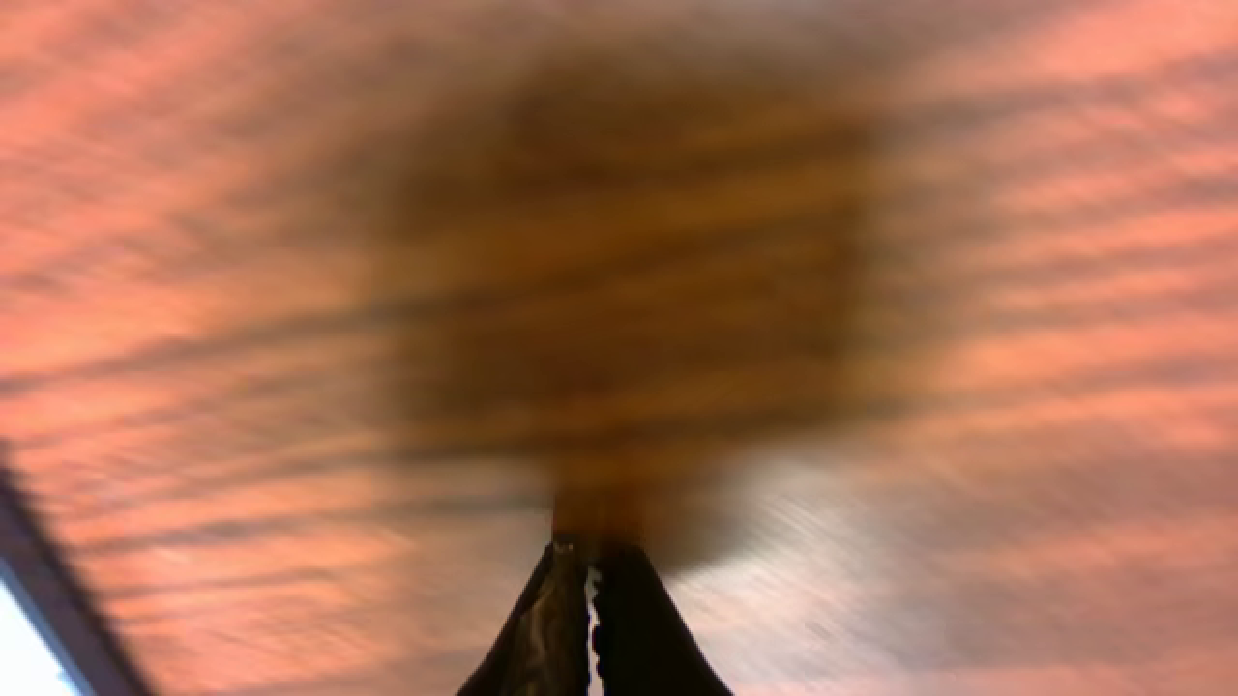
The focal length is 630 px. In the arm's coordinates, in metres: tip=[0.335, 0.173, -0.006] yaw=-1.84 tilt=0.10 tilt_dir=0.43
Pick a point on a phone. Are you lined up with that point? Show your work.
Phone: pixel (62, 658)
Going straight down, the gripper lands at: (612, 565)
Offset right in the picture ≈ -0.092 m
Offset up in the picture ≈ -0.021 m
Picture right, in the arm's axes = (cos(yaw), sin(yaw)) = (cos(-1.84), sin(-1.84)) = (-0.266, -0.964)
Picture up, in the arm's axes = (-sin(yaw), cos(yaw)) = (0.964, -0.266)
Move = offset right · picture right + offset up · picture up = -0.092 · (-0.266, -0.964) + (-0.021) · (0.964, -0.266) = (0.004, 0.094) m
Target = tip + move = (0.335, 0.173) + (0.004, 0.094) = (0.339, 0.267) m
Distance to move = √(0.004² + 0.094²) = 0.094 m
Lined up (within 0.02 m)? 0.094 ≥ 0.02, so no
